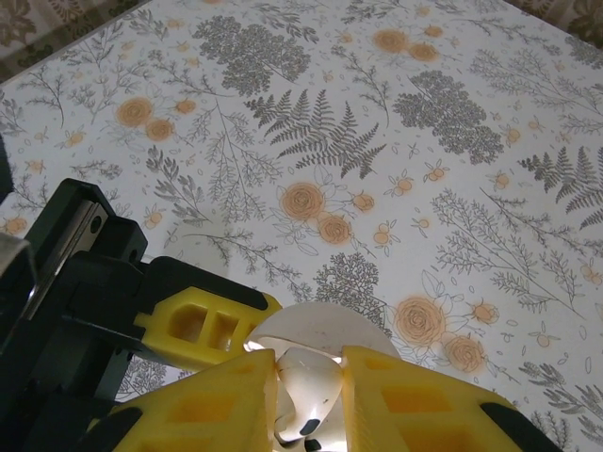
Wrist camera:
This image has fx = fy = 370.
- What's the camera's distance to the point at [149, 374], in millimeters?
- 289 mm
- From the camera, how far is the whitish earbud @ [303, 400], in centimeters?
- 9.3 cm
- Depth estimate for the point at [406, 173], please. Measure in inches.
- 14.2 in
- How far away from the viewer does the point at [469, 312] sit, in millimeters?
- 303 mm
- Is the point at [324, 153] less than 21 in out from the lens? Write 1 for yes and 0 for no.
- 1
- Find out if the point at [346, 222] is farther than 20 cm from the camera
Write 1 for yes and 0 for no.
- 1
